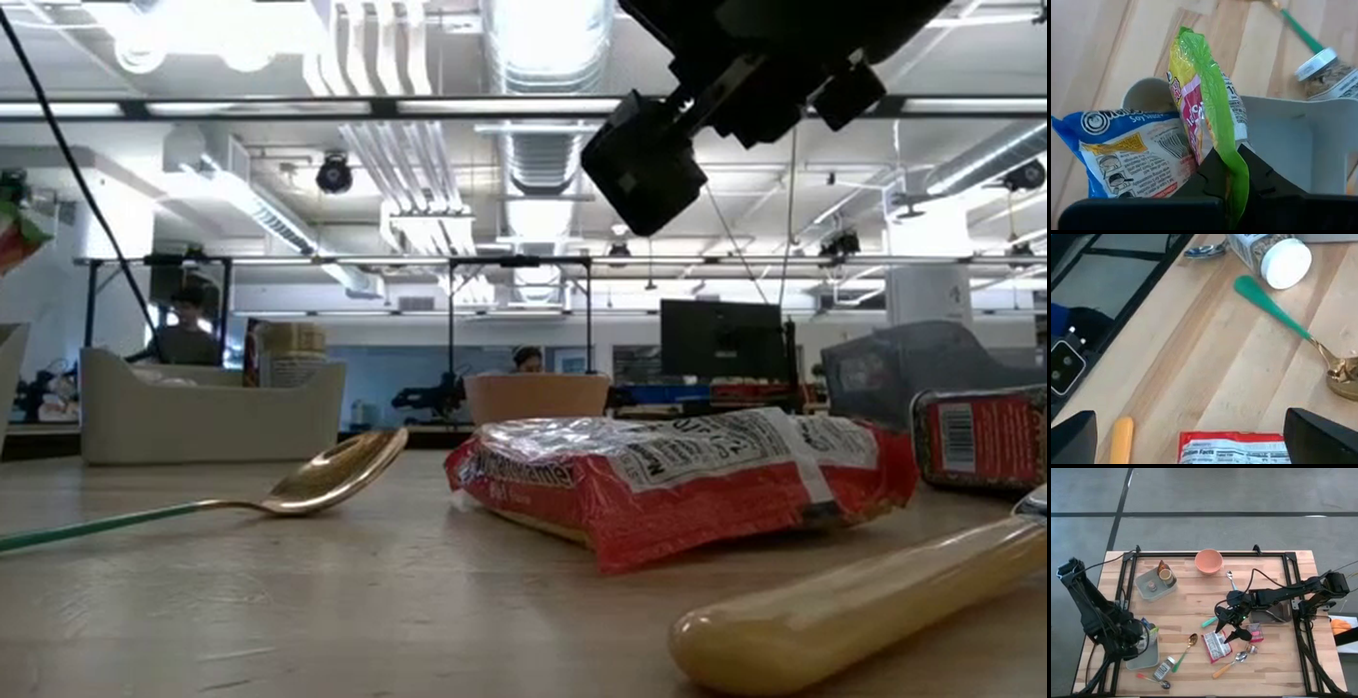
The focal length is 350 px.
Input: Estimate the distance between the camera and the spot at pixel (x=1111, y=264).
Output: The depth is 210.3 cm.
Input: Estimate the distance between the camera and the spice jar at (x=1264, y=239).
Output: The depth is 33.9 cm.
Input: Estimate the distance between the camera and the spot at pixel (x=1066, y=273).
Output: The depth is 221.3 cm.
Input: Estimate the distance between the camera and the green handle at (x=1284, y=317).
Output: The depth is 32.5 cm.
